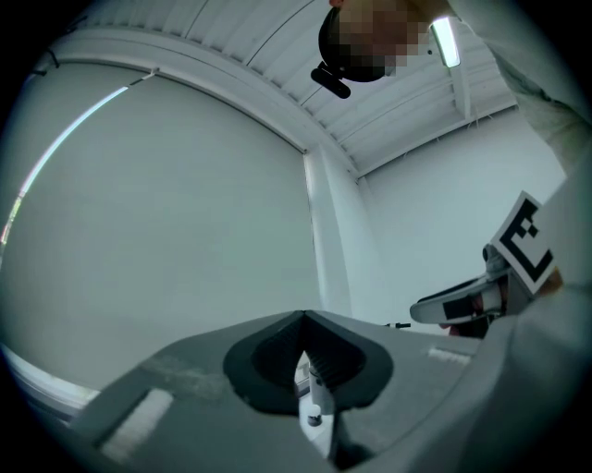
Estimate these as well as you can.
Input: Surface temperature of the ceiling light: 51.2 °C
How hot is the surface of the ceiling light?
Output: The ceiling light's surface is at 51.2 °C.
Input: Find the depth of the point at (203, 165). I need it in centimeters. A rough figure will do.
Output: 60 cm.
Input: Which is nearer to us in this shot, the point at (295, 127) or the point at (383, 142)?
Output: The point at (295, 127).
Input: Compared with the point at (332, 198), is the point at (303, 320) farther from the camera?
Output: Nope.
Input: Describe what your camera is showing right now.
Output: A round fisheye view looks up past dark gripper fingers on a grey body towards pale walls and a ribbed ceiling with a bright light. A person with a blurred face and dark headgear leans in at the top. On the right there is a black-and-white square marker next to another grey device.
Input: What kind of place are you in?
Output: I'm in a plain indoor space with pale walls and a ribbed ceiling, like a warehouse or workshop.
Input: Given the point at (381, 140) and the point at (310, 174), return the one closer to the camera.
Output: The point at (310, 174).
